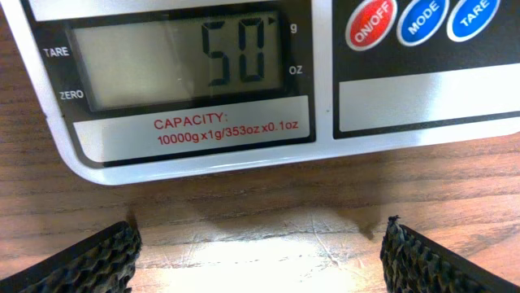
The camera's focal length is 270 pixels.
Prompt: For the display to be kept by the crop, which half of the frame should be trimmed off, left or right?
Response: right

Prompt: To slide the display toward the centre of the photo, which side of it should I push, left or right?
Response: left

